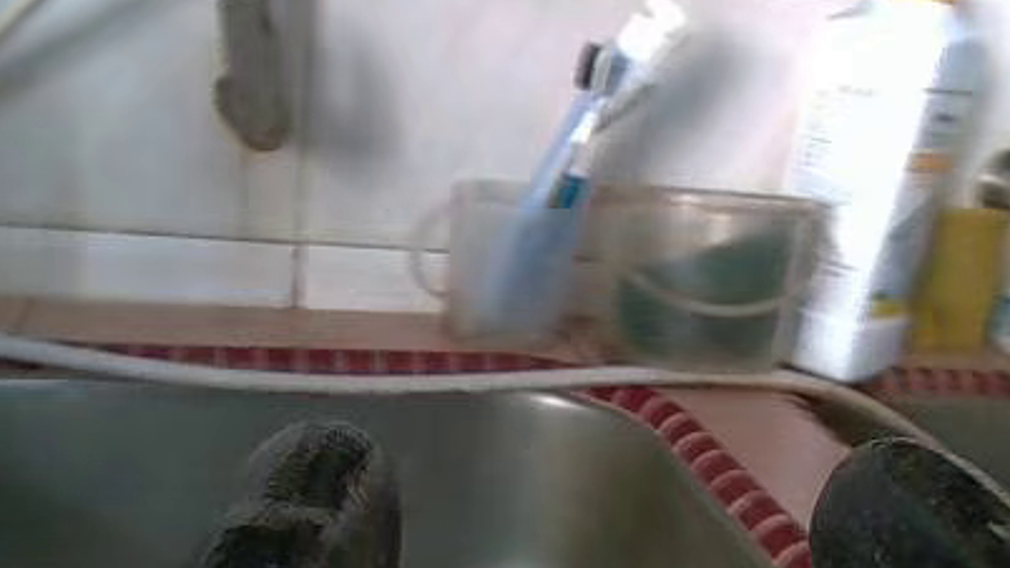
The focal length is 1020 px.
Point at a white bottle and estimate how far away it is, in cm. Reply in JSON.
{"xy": [885, 126], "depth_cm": 52.3}
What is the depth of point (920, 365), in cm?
62.5
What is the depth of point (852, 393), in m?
0.557
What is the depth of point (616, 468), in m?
0.512
